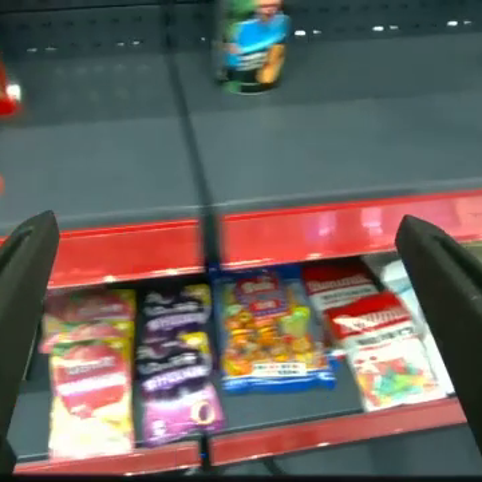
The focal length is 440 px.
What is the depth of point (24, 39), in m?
0.490
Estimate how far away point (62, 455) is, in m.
0.589
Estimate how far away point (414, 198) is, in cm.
32.2
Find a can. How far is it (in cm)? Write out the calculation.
Location: (253, 20)
Edge pixels: (214, 46), (284, 46)
Size in pixels = 284 − 214 = 70 px
True size ≈ 6.7 cm
Distance = focal length × true size / size in pixels = 440 × 6.7 / 70 = 42.1 cm
